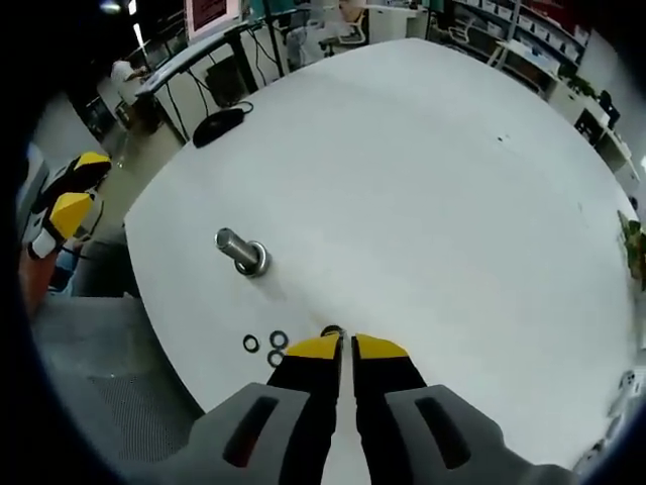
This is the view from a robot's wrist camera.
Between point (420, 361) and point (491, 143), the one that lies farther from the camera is point (491, 143).
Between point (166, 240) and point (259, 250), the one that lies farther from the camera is point (166, 240).
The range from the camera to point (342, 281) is 8.0 inches.
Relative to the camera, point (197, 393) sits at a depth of 6.2 inches.
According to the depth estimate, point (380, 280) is 7.9 inches from the camera.
